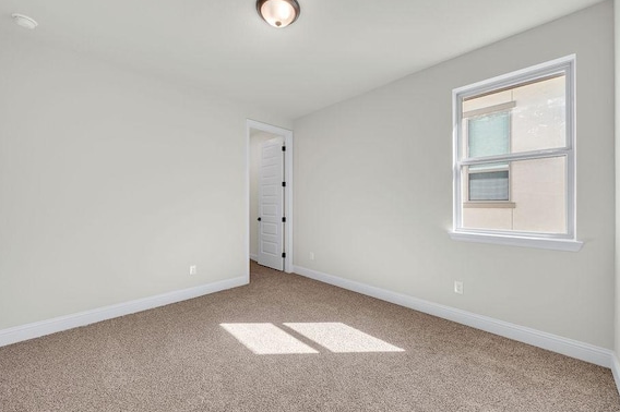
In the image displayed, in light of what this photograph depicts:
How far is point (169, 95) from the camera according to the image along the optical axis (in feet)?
11.1

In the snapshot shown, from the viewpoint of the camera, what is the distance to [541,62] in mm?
2257

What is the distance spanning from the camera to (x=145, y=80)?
3199mm

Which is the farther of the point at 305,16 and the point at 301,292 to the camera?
the point at 301,292

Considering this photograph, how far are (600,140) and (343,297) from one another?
113 inches

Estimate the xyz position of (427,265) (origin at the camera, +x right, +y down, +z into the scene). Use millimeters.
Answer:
(1296, 655, 3038)

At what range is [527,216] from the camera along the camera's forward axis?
7.91 feet

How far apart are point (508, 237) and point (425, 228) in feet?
2.58

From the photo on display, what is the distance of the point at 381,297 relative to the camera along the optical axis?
3485 mm

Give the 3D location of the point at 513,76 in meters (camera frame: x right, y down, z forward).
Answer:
(1.84, -1.17, 2.47)

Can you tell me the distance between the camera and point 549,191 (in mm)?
2305

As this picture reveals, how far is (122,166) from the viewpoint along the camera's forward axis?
120 inches

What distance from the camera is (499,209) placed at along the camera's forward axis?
103 inches

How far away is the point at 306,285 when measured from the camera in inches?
163

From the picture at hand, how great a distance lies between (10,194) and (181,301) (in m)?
1.90

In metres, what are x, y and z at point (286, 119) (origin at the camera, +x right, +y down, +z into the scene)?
(-0.39, -1.47, 4.72)

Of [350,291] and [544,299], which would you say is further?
[350,291]

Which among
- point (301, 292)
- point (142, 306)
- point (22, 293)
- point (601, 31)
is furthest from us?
point (301, 292)

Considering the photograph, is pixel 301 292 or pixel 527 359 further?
pixel 301 292

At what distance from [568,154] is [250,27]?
2.77 meters

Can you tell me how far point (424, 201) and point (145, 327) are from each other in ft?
10.3

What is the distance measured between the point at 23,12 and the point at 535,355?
4754mm

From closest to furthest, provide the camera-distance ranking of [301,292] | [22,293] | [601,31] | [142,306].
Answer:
1. [601,31]
2. [22,293]
3. [142,306]
4. [301,292]
